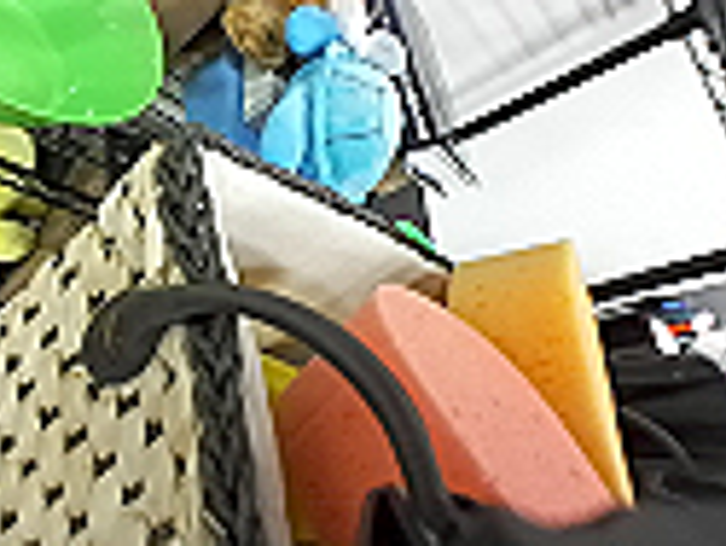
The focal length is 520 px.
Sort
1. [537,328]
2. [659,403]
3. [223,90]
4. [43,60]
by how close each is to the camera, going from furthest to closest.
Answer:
[659,403] > [223,90] > [43,60] > [537,328]

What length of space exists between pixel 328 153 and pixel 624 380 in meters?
1.223

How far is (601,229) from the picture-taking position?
53.98 inches

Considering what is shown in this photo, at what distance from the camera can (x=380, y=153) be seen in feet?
1.480

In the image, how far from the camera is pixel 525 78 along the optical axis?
844 mm

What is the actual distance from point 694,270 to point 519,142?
0.518 metres

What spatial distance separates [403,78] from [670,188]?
937 millimetres

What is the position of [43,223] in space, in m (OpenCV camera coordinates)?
(-0.442, -0.069, 0.683)

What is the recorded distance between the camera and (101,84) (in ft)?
1.293

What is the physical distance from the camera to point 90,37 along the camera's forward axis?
40.7 cm

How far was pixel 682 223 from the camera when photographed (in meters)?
1.360

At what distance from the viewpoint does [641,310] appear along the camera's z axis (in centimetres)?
180.4

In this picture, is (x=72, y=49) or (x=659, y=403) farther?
(x=659, y=403)

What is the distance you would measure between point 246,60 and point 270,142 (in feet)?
0.520

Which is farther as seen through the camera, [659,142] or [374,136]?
[659,142]

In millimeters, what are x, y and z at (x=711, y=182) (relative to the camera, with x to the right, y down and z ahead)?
(739, -191, 1190)

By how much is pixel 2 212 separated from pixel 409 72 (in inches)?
20.00

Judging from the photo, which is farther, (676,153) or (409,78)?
(676,153)

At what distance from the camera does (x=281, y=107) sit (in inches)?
16.25

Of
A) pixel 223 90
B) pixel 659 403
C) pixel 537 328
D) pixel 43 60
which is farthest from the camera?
pixel 659 403

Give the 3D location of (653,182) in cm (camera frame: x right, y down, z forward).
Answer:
(62.4, -19.4, 119.4)

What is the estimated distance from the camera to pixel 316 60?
45.1 centimetres

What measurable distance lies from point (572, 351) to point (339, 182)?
0.222 metres
